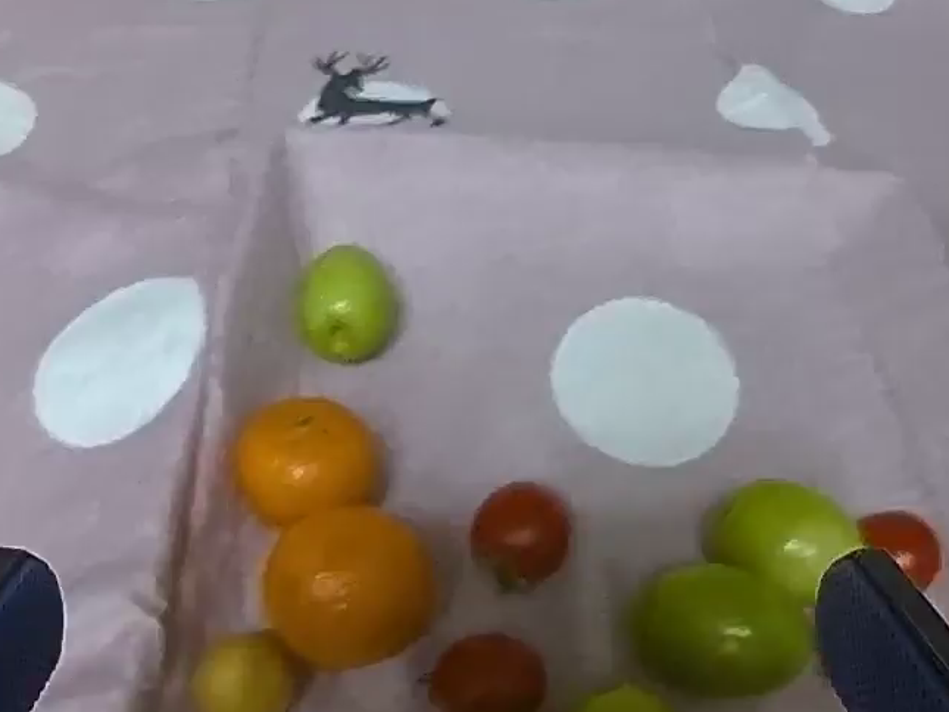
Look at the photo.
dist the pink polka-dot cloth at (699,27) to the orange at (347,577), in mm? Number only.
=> 392
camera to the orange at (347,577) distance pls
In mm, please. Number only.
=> 224
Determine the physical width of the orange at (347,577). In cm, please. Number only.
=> 4.6
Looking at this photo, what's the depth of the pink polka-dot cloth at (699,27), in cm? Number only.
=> 49.4
